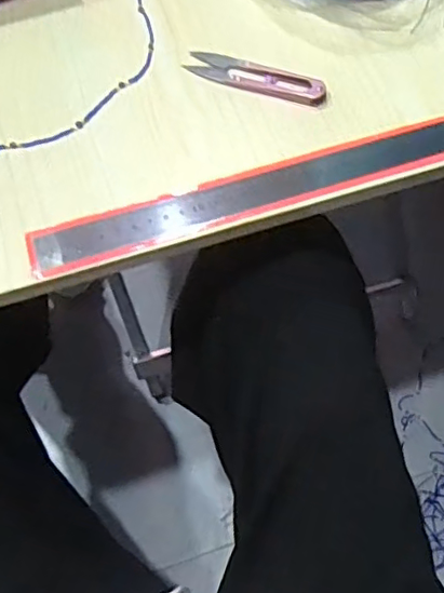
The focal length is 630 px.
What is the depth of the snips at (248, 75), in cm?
44.4
